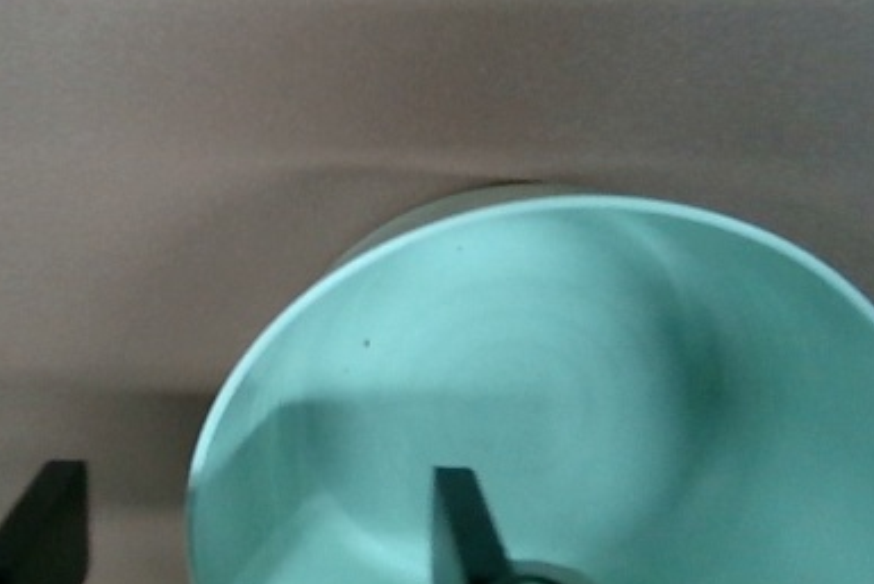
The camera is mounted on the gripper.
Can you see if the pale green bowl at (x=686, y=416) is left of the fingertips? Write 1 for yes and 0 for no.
0

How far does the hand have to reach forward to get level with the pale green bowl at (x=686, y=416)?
0.7 in

